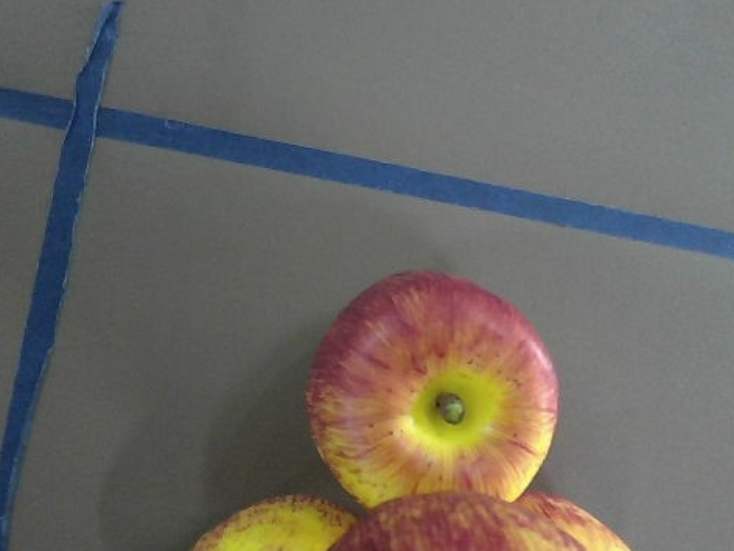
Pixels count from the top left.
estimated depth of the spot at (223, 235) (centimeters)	23.9
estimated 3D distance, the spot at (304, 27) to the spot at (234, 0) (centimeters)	2.4
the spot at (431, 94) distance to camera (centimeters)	24.5
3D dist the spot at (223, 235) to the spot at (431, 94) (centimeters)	8.5
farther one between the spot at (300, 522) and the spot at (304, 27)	spot at (304, 27)
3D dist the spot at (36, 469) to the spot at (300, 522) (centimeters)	9.1
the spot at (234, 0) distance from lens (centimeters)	24.0
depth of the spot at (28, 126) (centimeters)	23.6
